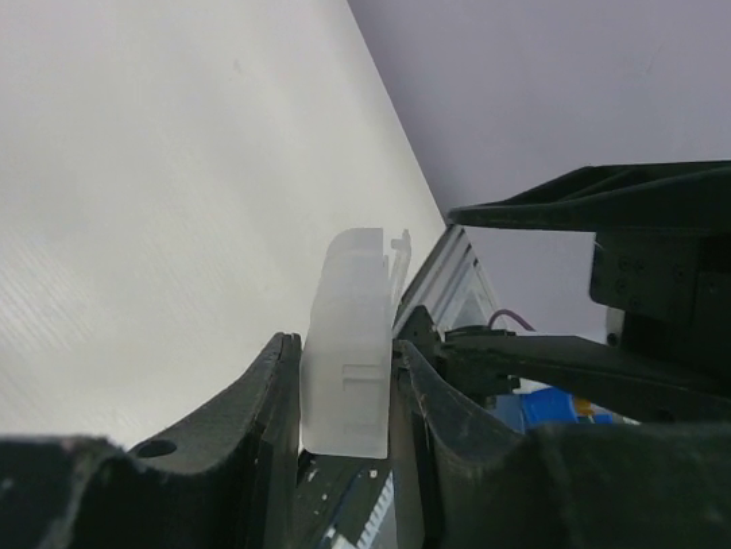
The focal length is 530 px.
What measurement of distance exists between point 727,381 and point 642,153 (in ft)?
1.945

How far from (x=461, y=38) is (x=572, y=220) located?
597mm

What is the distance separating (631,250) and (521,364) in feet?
0.231

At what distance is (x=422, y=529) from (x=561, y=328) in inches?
34.71

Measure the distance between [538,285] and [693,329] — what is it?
0.693 m

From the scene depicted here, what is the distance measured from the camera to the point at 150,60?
43.3 centimetres

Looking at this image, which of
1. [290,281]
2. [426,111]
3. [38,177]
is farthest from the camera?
[426,111]

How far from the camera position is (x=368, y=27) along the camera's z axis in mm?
739

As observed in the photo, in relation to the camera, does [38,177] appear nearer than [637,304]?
No

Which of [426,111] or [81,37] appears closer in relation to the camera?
[81,37]

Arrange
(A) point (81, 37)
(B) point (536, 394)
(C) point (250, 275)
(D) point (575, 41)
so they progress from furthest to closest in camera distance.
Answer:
(B) point (536, 394) → (D) point (575, 41) → (C) point (250, 275) → (A) point (81, 37)

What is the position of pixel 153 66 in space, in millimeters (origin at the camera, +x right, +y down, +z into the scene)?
(-176, -172, 435)

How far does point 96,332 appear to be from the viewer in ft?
1.177

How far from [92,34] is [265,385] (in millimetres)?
403

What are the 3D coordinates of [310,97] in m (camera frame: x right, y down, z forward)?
(-0.062, -0.200, 0.600)

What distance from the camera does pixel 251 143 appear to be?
51.1 centimetres

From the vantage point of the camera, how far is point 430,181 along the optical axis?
0.835 metres

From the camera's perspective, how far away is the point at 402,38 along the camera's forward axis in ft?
2.400

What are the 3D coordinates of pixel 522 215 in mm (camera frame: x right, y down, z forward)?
(56, -21, 189)

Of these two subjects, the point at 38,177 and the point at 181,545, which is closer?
the point at 181,545

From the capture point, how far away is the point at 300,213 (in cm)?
55.2

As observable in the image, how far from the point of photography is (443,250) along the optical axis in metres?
0.801

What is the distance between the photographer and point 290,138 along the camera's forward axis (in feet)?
1.835
